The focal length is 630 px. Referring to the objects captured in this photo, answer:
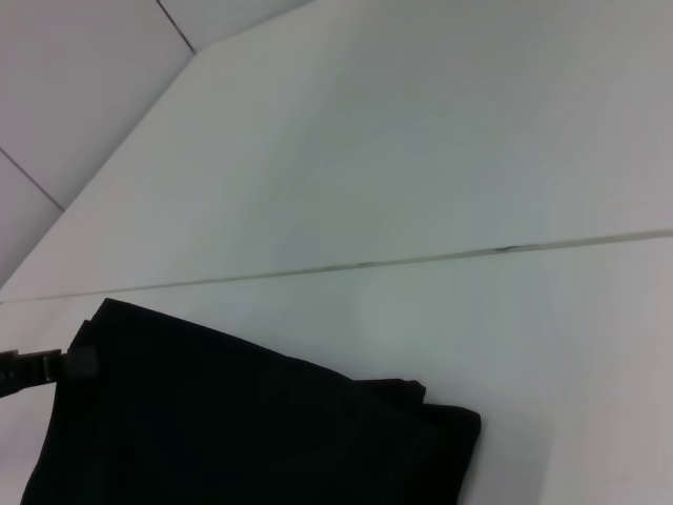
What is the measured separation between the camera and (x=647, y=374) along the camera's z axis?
0.312m

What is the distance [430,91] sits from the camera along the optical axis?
0.628 m

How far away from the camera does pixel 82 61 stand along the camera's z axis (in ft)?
3.309

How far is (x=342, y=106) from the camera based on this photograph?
2.324 ft

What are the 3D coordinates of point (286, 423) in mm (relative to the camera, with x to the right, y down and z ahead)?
(-34, 104, 390)

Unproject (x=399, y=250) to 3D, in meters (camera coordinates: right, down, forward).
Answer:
(0.042, -0.002, 0.477)

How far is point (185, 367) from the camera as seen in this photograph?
1.517 feet

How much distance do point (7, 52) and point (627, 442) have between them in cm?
94.7

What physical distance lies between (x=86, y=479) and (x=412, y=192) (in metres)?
0.321

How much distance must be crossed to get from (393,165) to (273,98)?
322mm

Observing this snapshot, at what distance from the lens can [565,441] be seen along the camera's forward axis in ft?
1.014

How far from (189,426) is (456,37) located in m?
0.483

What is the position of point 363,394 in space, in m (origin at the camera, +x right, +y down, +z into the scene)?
(0.012, 0.083, 0.376)

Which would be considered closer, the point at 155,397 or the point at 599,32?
the point at 155,397

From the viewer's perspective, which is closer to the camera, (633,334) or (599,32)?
(633,334)

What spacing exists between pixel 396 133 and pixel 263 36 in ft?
1.754

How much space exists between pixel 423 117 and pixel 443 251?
7.73 inches

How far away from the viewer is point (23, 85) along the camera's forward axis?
93.6 centimetres

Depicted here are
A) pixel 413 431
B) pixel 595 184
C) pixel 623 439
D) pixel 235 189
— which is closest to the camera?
pixel 623 439

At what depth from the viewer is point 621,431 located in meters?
0.298

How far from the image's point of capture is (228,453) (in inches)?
15.64

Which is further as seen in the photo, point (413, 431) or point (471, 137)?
point (471, 137)

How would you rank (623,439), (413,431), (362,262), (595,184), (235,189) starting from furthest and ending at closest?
(235,189)
(362,262)
(595,184)
(413,431)
(623,439)
